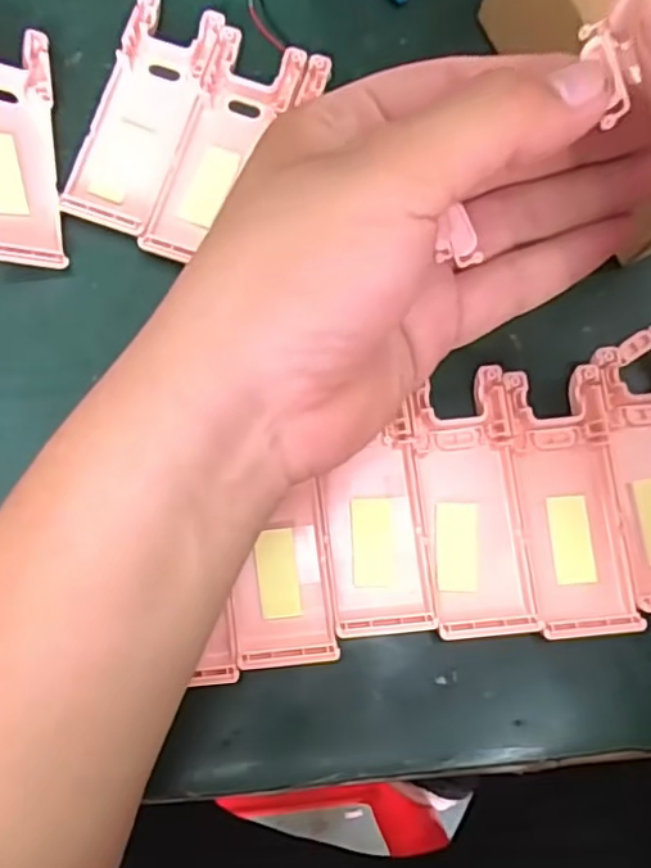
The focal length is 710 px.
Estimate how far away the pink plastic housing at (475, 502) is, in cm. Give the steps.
Opposite edges: (482, 367), (520, 634)
Real span: about 10.6 cm
Span in the image = sqrt((520 - 482)^2 + (634 - 367)^2) = 270 px
Depth = focal length * real span / span in the image = 710 * 10.6 / 270 = 27.9 cm
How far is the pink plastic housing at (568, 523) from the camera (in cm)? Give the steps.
Opposite edges: (520, 372), (578, 637)
Real span: about 10.6 cm
Span in the image = sqrt((578 - 520)^2 + (637 - 372)^2) = 271 px
Depth = focal length * real span / span in the image = 710 * 10.6 / 271 = 27.8 cm
